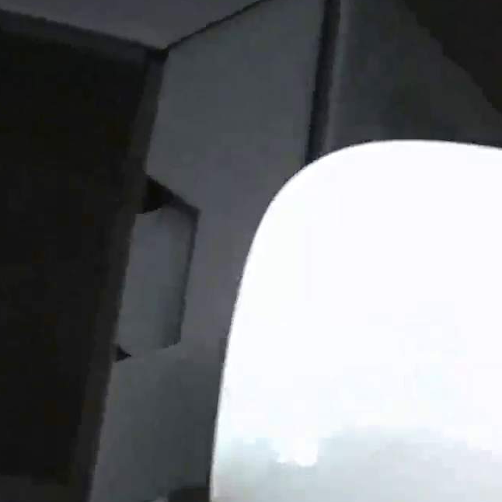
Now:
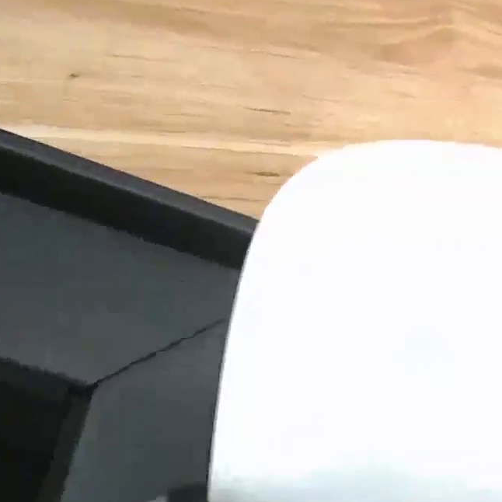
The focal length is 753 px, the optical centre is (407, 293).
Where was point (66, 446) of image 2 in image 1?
[150, 103]
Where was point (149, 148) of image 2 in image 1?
out of view
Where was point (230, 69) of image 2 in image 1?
out of view
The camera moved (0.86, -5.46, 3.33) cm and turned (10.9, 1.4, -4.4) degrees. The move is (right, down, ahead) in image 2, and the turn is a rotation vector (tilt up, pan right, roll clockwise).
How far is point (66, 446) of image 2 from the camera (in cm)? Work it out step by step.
Match in image 1: (150, 103)
Lens distortion: too large to triangulate
Estimated depth ≈ 17.4 cm
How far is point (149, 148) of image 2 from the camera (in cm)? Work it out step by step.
Match in image 1: out of view, so can't triangulate
Estimated depth ≈ 36.2 cm
